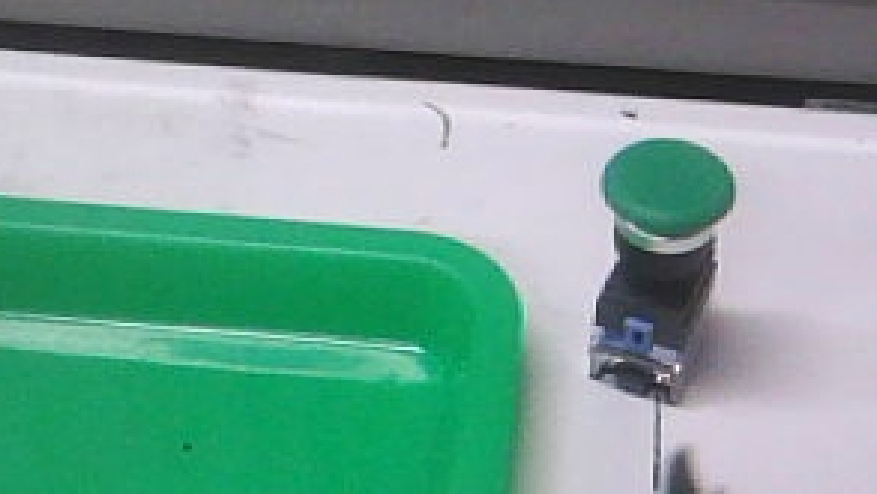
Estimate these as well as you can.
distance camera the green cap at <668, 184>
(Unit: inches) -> 16 inches
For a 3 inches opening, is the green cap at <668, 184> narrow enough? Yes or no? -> Yes
